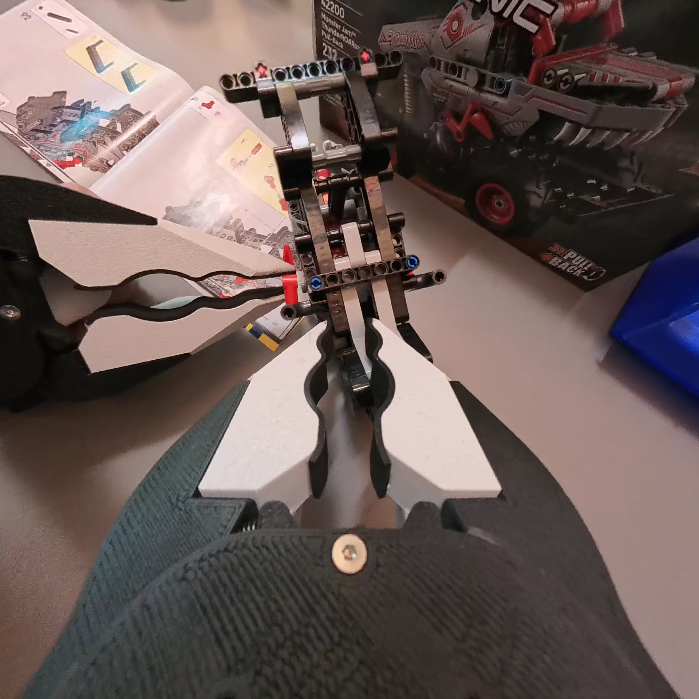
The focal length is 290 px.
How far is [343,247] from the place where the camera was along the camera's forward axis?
0.153 m

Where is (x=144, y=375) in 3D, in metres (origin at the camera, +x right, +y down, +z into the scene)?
(-0.100, 0.013, 0.143)

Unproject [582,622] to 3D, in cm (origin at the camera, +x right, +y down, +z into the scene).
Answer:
(3.4, 4.0, 4.3)

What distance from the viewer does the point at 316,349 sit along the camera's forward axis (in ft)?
0.361

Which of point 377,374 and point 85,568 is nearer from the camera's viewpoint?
point 377,374

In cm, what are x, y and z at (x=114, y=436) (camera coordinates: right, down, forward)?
(-15.2, 5.7, 19.0)

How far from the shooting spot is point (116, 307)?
0.428 ft

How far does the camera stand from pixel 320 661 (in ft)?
0.128

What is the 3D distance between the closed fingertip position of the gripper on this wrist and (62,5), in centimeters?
41.2

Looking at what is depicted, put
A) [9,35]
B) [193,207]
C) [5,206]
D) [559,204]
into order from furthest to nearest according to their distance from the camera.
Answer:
[9,35] → [193,207] → [559,204] → [5,206]

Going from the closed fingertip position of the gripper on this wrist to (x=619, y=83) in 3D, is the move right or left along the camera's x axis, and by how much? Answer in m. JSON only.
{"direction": "right", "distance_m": 0.121}

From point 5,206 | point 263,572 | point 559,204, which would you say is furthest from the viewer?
point 559,204

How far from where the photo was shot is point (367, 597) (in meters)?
0.045

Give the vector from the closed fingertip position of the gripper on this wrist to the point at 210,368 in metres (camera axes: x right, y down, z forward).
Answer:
(-0.097, 0.028, 0.051)

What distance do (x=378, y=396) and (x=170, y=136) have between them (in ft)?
0.857

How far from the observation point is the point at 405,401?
0.282 feet

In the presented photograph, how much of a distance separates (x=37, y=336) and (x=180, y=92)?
242mm

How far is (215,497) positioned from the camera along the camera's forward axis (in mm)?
62

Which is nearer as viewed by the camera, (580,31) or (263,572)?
(263,572)

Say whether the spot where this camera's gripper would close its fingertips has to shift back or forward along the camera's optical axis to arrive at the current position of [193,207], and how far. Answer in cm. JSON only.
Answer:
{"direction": "forward", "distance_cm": 7.0}

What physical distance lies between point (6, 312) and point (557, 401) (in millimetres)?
302

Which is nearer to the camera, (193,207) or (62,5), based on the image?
(193,207)

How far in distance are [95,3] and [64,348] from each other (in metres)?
0.367

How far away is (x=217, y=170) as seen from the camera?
22.8cm

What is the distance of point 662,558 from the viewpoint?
191mm

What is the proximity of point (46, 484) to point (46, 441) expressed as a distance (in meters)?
0.026

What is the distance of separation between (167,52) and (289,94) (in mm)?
244
